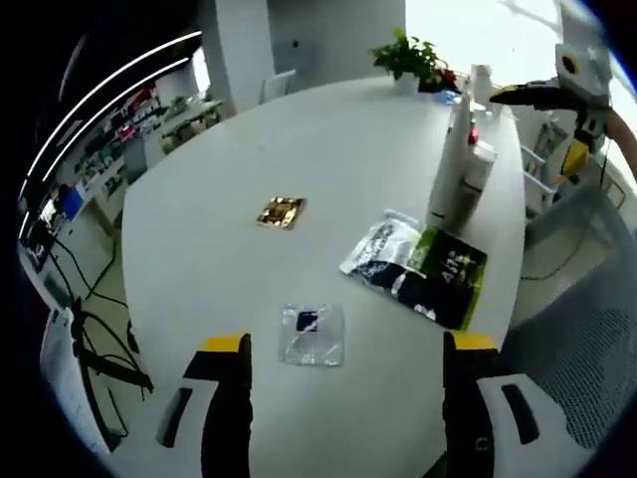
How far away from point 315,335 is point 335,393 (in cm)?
6.3

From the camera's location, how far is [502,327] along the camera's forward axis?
172 millimetres

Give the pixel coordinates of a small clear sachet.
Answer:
(312,334)

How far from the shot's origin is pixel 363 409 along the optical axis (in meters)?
0.14

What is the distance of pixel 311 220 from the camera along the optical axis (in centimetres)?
29.1

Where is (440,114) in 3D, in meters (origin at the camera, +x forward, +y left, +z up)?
(0.614, -0.380, 0.493)

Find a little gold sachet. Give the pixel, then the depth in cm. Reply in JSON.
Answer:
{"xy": [280, 212], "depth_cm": 30.7}

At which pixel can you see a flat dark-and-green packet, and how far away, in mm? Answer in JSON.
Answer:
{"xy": [423, 271], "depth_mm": 224}

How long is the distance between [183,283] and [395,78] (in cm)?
111.7

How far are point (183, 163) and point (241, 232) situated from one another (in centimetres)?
49.8

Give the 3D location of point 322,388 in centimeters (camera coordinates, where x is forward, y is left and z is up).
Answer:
(16.0, 1.5, -13.1)

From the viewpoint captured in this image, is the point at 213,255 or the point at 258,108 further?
the point at 258,108

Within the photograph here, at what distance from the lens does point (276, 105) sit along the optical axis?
2.647 feet

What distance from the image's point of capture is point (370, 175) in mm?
349

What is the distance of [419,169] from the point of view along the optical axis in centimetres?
35.6

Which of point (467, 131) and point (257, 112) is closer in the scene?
point (467, 131)

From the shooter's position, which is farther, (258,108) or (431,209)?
(258,108)

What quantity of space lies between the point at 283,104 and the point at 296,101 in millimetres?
62

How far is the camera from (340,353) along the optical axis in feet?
0.59

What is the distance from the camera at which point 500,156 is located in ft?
1.34
